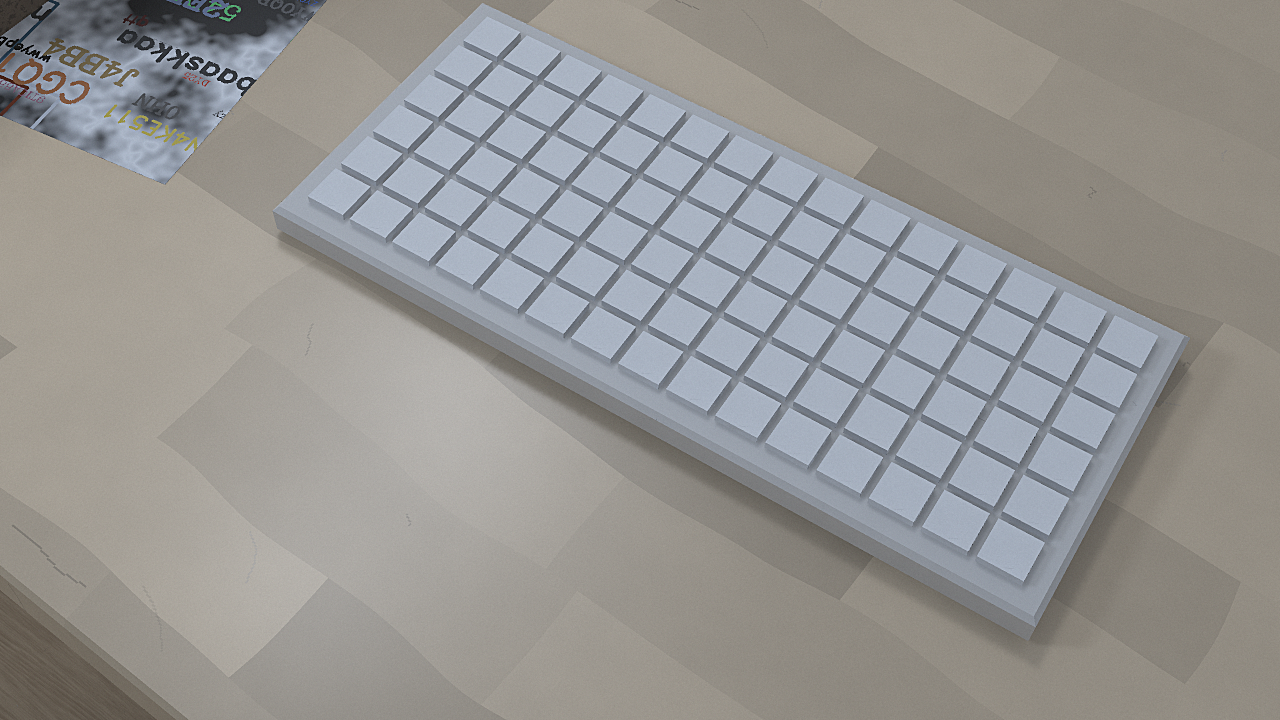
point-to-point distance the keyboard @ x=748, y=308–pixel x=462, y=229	107 millimeters
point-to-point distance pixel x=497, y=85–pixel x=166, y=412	175 millimeters
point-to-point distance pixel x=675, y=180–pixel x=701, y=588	157 millimeters
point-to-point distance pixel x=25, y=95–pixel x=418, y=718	307 millimeters
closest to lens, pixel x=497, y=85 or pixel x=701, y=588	Pixel x=701, y=588
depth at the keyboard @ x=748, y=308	543 millimeters
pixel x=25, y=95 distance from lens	615 millimeters
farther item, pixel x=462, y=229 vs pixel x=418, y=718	Pixel x=462, y=229
